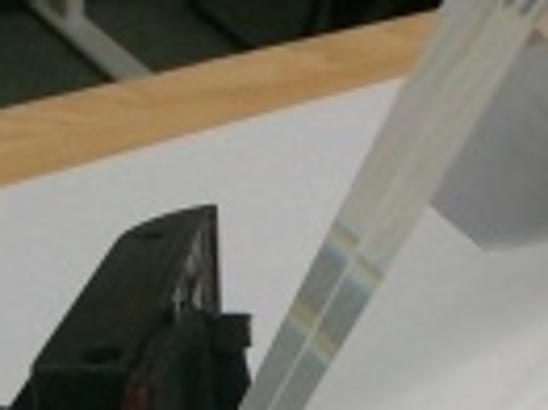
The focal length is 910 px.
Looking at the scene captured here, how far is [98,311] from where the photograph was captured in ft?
0.272

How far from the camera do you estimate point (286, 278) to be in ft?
1.077

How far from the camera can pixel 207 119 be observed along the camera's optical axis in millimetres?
456

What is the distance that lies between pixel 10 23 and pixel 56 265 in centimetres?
176.8

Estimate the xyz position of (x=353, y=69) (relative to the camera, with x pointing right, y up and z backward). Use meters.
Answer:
(0.047, 0.077, -0.525)

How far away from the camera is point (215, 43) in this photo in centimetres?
201.6

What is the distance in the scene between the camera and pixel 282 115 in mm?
430

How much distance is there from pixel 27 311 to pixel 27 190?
0.228 feet

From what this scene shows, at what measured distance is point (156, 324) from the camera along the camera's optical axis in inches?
3.22

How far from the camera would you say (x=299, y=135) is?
0.414m

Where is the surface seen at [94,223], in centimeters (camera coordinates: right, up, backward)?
(-6.5, -0.7, -34.1)

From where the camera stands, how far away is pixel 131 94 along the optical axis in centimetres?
46.4

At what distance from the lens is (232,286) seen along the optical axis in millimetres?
320

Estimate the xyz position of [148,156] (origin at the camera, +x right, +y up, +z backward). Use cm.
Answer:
(-5.1, 1.9, -38.4)
